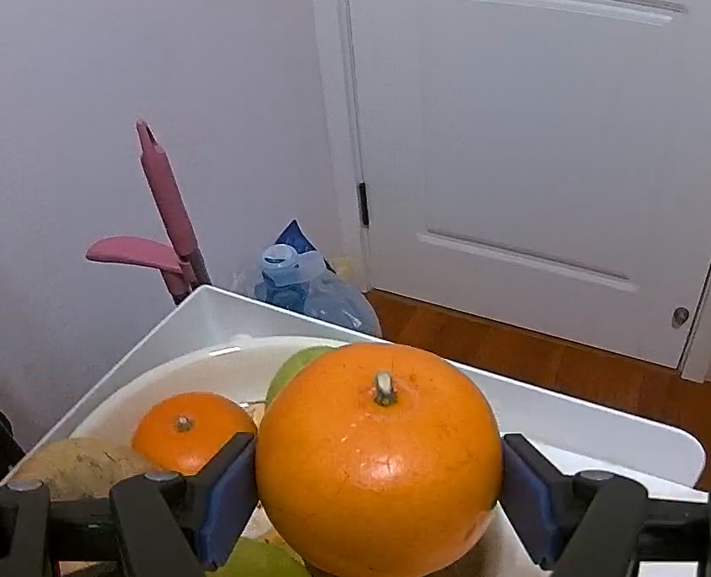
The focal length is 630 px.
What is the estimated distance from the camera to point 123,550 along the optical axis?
74 millimetres

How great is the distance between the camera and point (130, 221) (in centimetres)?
88.6

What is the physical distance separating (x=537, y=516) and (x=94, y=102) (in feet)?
2.688

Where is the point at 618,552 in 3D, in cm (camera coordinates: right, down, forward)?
(3.3, 3.3, 7.0)

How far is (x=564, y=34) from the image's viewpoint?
96.2cm

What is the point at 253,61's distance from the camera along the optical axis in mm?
1041

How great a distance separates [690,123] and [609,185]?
202 millimetres

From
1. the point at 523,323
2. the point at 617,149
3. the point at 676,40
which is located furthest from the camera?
the point at 523,323

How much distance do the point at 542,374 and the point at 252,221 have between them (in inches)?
27.17

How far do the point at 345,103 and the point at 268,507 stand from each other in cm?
120.9

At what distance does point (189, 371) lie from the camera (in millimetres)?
298

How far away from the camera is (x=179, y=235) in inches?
19.27

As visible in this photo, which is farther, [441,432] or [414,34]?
[414,34]

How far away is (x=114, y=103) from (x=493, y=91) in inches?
26.04

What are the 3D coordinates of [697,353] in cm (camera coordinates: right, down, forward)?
(72.5, 13.5, 119.4)

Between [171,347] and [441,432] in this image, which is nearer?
[441,432]

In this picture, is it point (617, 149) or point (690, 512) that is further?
point (617, 149)

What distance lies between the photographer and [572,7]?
92.7 cm

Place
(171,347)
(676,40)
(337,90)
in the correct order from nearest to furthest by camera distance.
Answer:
(171,347)
(676,40)
(337,90)

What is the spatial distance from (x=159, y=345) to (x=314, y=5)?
100.6 cm

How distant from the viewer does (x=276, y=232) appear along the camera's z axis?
1.244m

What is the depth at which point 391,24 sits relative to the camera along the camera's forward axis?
1106 millimetres

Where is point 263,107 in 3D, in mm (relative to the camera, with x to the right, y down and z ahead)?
(-167, -327, 1097)
